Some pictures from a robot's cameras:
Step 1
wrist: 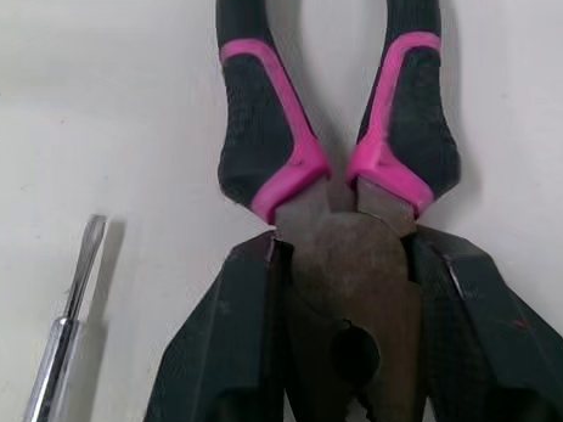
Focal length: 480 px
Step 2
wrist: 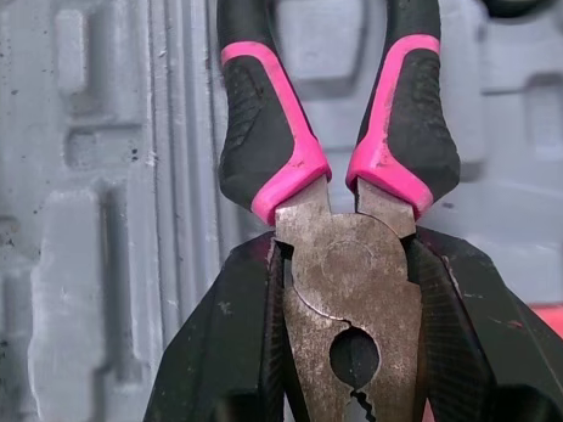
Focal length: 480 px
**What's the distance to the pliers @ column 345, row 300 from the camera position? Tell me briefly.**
Maybe 8 cm.

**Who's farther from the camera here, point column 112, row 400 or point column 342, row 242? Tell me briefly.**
Point column 112, row 400, it's more distant.

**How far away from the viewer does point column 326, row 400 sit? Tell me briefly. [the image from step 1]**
About 8 cm.

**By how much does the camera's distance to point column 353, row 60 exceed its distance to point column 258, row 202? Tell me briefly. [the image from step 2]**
Something like 4 cm.

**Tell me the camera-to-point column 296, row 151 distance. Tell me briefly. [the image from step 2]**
About 9 cm.

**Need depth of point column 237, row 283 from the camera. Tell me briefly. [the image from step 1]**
7 cm from the camera.

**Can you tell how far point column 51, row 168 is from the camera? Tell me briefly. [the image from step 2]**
14 cm or so.

